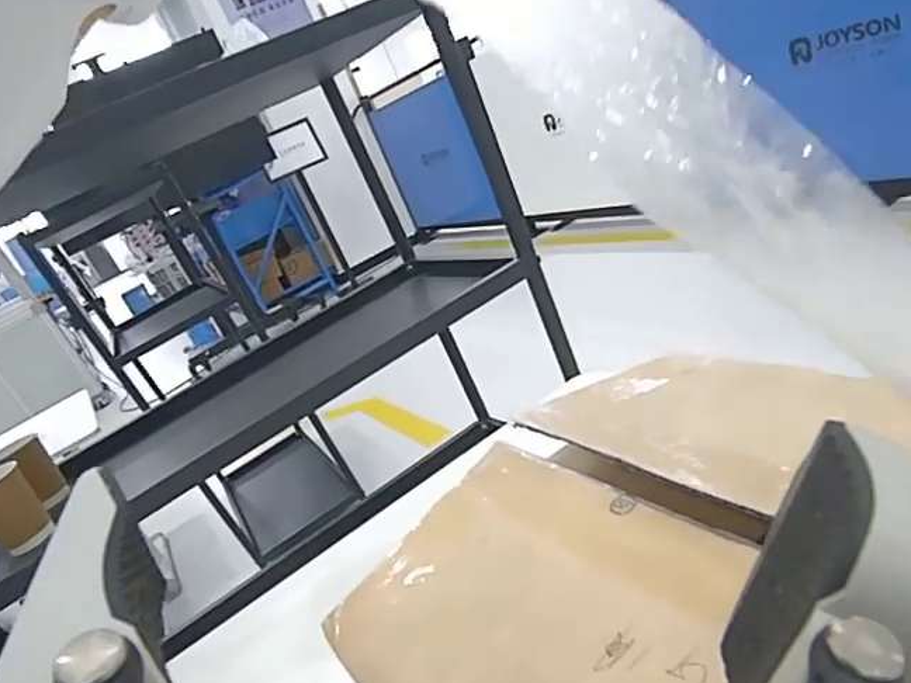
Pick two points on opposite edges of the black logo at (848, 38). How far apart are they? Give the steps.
Real span ≈ 30.4 cm
Opposite edges: (789, 53), (900, 25)
Apparent span = √((900 − 789)² + (53 − 25)²) = 114 px
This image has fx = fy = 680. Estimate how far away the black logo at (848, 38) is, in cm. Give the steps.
Depth = focal length × real span / apparent span = 680 × 30.4 / 114 = 181.3 cm
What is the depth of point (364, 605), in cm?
28.3
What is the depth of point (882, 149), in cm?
198.0
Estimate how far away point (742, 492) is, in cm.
24.0
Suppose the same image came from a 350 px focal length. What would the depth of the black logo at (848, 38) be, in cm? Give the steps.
Depth = focal length × real span / apparent span = 350 × 30.4 / 114 = 93.3 cm
